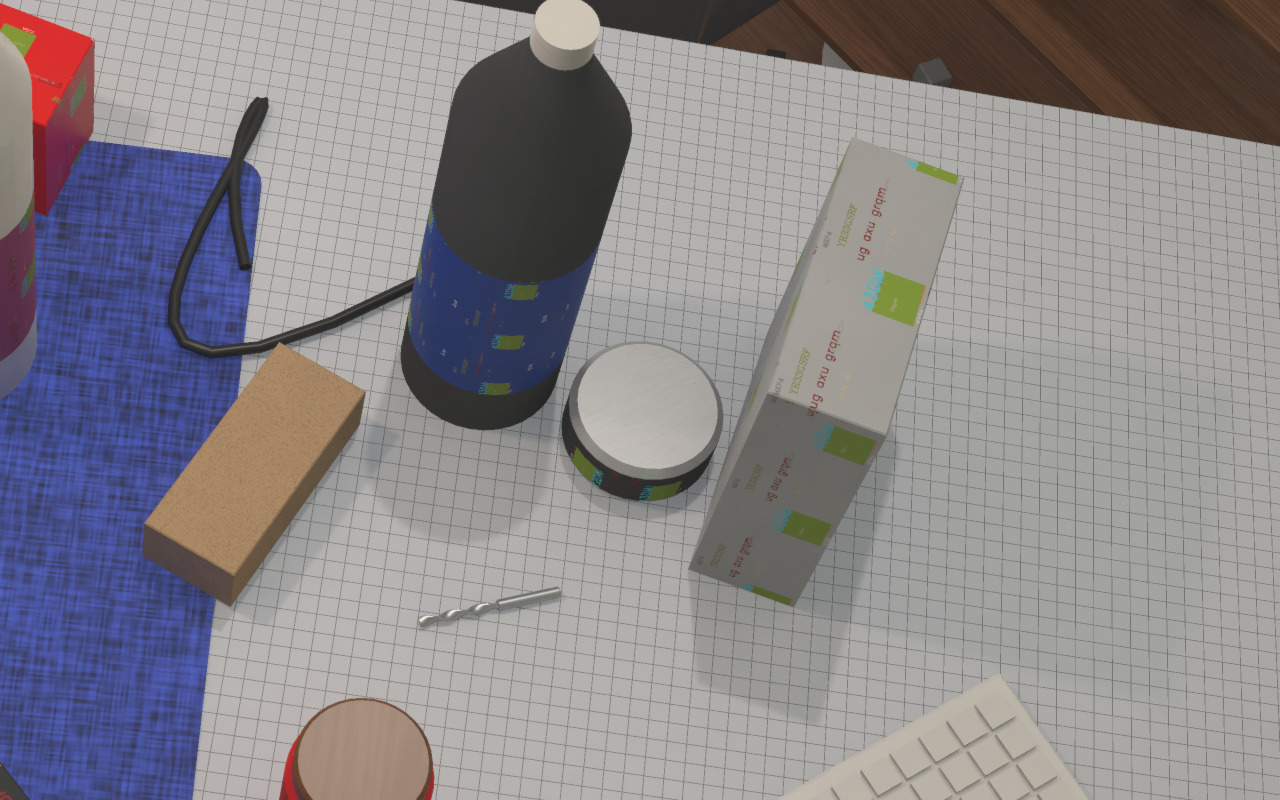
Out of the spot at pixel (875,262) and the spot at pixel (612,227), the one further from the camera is the spot at pixel (612,227).
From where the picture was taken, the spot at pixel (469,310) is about 1.39 m away.
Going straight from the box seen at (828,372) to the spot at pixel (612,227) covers 0.29 m.
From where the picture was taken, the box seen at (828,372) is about 1.32 m away.
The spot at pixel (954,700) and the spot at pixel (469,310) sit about 0.33 m from each other.
